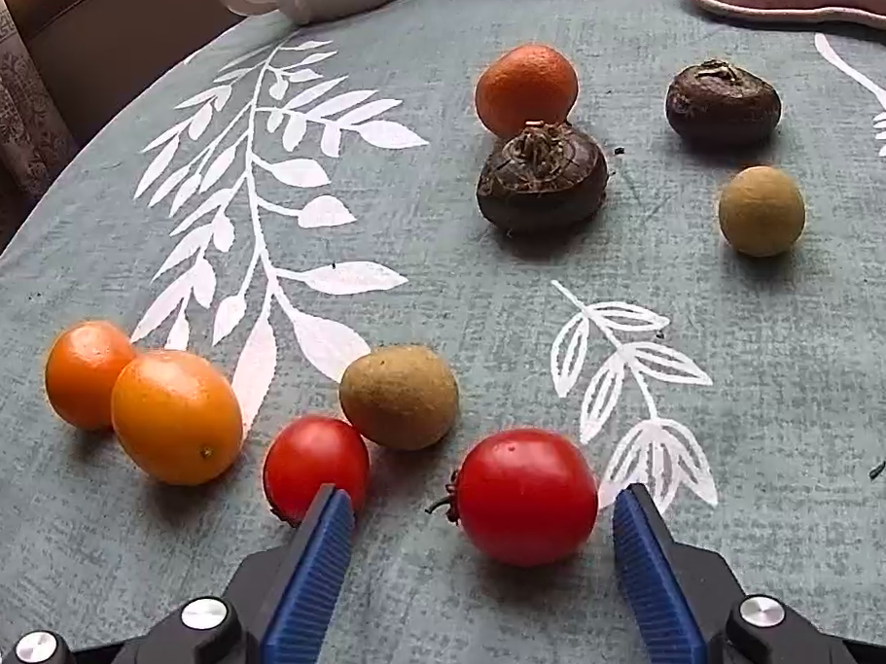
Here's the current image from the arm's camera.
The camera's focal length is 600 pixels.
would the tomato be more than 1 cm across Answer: Yes.
